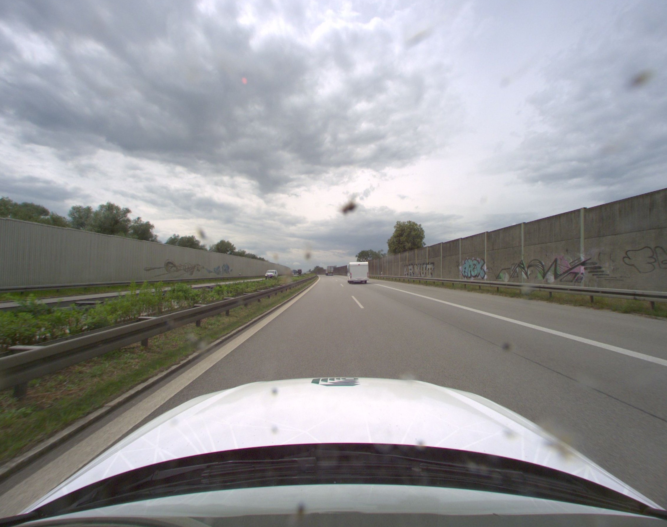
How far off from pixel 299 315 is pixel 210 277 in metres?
38.3

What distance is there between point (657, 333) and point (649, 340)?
102 centimetres

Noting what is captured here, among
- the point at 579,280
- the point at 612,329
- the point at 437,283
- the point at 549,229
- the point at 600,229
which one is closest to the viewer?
the point at 612,329

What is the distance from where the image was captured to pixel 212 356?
5186 millimetres

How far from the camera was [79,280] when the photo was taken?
842 inches

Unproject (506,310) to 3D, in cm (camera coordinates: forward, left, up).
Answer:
(1007, -608, -165)

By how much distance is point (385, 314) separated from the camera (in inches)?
386

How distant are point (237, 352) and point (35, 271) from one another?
21.4m

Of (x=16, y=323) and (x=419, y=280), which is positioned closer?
(x=16, y=323)

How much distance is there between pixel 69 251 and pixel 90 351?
77.1ft

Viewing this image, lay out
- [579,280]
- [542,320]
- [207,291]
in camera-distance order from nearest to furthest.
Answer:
[542,320], [207,291], [579,280]

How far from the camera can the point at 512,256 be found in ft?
61.1

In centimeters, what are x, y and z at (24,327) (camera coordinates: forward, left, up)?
(365, 399, -82)

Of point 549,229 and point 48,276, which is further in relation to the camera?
point 48,276

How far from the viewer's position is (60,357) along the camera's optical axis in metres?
3.15

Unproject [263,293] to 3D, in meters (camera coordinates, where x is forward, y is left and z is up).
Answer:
(12.43, 3.05, -1.30)

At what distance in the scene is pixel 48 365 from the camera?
2993 mm

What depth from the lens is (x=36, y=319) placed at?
156 inches

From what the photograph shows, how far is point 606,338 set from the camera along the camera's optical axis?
19.5 feet

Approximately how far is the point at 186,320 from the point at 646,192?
53.3 feet

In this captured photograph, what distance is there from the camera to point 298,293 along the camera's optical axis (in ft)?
67.9

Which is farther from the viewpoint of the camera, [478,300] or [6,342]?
[478,300]

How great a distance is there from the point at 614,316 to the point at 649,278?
4.45 m
